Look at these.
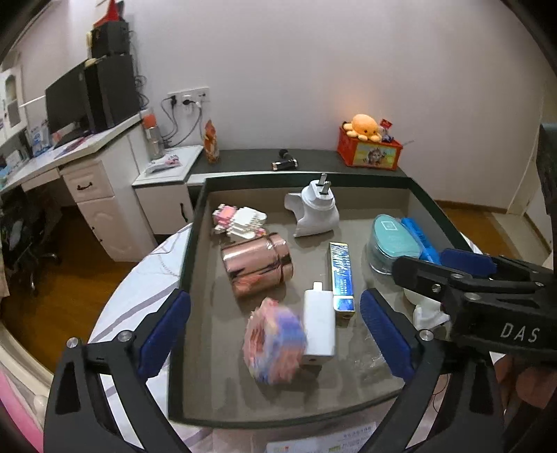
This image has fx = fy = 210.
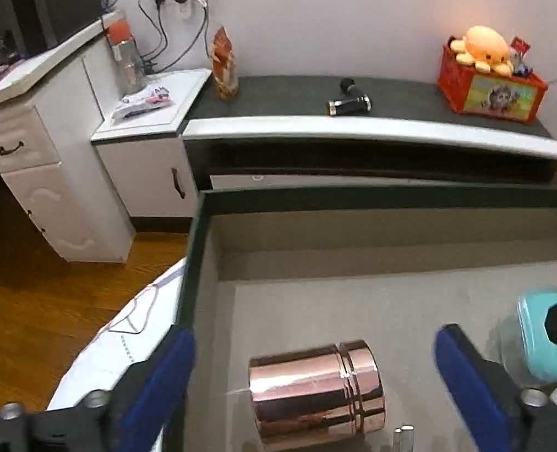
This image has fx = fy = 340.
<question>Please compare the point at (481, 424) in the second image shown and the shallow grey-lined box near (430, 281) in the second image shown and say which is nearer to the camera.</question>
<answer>the point at (481, 424) in the second image shown</answer>
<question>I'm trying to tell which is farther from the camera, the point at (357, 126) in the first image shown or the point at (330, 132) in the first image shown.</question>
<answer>the point at (330, 132) in the first image shown</answer>
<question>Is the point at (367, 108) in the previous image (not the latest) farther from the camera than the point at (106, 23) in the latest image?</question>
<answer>yes</answer>
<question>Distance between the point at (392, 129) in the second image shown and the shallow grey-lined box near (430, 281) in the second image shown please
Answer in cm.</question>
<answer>around 74.5 cm</answer>
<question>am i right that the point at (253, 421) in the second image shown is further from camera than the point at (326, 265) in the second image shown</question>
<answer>no</answer>
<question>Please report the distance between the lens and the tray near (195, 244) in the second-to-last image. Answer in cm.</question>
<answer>around 17.9 cm</answer>
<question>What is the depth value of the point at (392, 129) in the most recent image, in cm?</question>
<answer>around 85.2 cm</answer>
